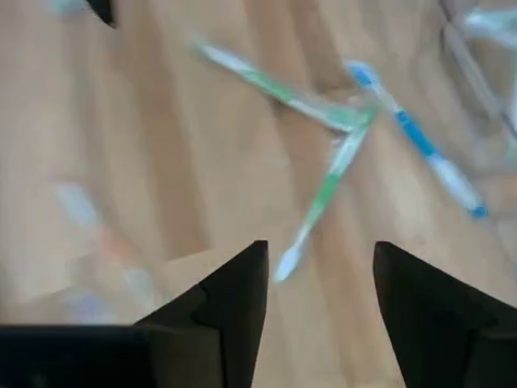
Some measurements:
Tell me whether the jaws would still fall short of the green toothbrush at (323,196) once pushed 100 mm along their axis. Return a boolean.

True

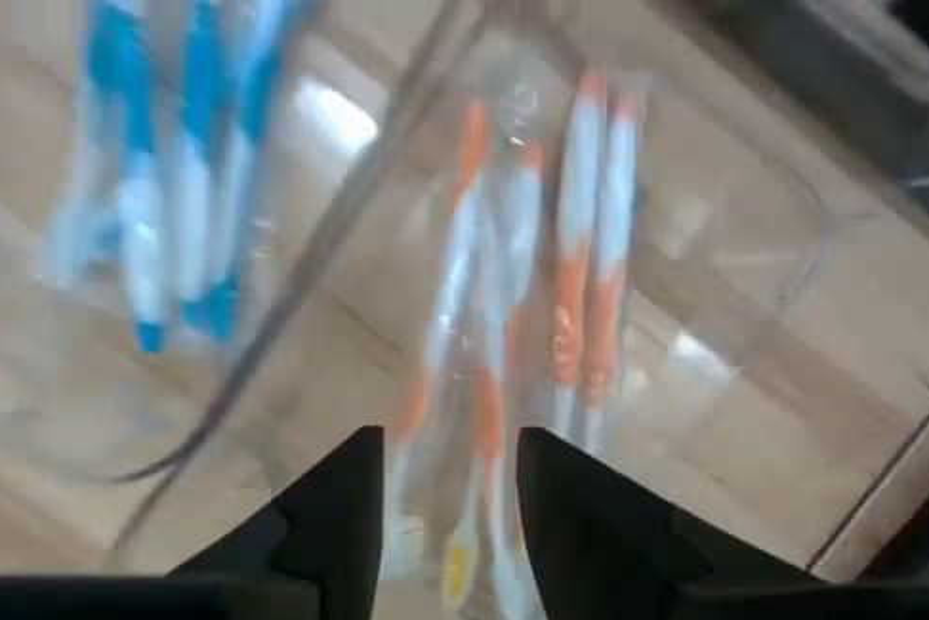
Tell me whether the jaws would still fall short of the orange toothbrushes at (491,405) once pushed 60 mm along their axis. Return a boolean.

True

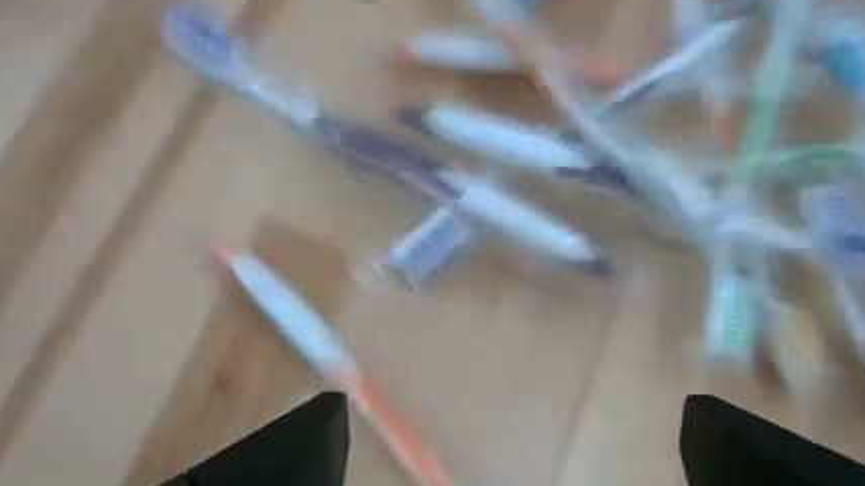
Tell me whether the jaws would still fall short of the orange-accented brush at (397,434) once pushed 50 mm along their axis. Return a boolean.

True

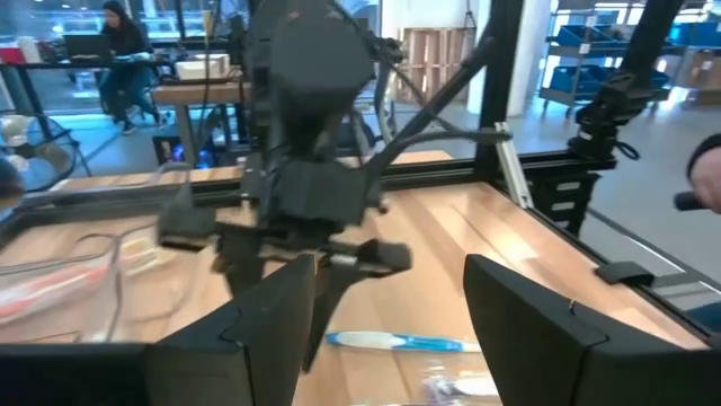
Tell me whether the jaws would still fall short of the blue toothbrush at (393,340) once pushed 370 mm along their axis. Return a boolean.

False

